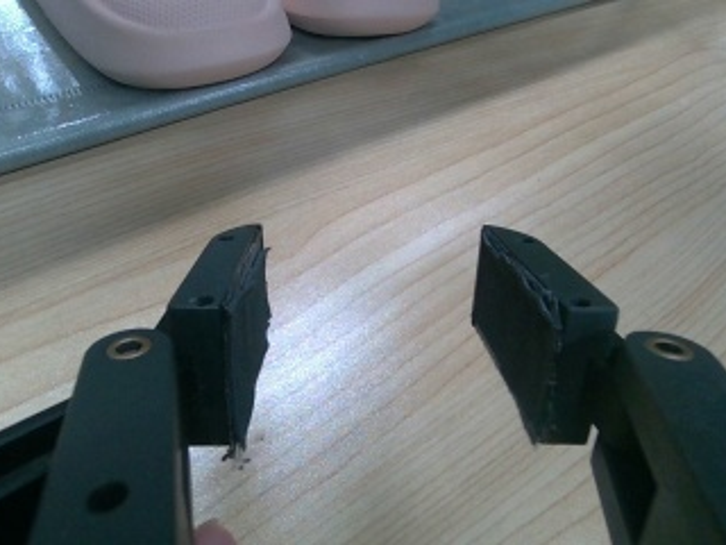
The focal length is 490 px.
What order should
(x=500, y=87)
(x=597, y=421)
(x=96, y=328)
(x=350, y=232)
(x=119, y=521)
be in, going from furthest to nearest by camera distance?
(x=500, y=87) > (x=350, y=232) > (x=96, y=328) > (x=597, y=421) > (x=119, y=521)

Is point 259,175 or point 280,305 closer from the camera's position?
point 280,305

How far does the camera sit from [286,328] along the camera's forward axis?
0.511 ft

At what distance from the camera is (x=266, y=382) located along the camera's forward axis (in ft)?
0.47

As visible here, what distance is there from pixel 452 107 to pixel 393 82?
0.03 m

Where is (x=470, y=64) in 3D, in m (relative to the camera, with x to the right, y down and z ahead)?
(0.056, -0.109, 0.260)

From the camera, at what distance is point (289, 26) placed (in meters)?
0.21

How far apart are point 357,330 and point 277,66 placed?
0.12 metres

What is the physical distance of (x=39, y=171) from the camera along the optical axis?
0.17 meters

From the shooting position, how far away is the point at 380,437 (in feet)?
0.47

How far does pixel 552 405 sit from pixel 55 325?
0.13 metres

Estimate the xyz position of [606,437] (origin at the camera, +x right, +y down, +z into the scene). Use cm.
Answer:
(3.7, 2.5, 7.7)

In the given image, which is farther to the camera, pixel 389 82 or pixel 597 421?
pixel 389 82

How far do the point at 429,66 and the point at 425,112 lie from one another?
0.121ft

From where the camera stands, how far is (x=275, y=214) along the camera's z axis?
17.9 centimetres

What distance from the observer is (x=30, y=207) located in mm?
157

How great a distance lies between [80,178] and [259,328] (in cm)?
11.3

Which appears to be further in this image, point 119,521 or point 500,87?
point 500,87

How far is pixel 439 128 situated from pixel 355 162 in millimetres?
49

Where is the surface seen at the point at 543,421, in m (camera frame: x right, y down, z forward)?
(0.031, 0.025, 0.085)

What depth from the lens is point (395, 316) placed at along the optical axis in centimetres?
16.7

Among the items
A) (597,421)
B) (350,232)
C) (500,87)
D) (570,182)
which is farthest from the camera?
(500,87)

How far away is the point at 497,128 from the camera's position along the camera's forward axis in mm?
235
